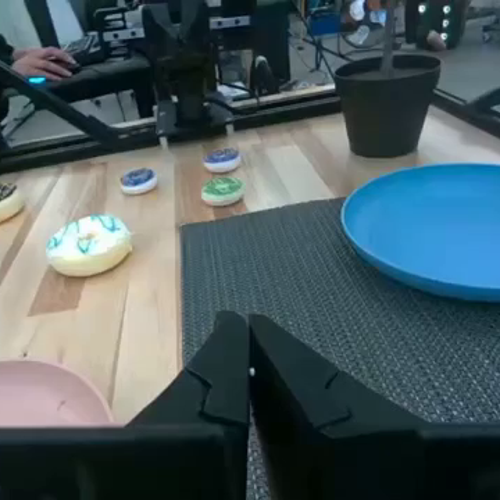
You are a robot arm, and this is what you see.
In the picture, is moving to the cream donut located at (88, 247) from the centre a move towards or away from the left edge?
towards

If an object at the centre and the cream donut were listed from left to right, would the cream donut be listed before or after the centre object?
before

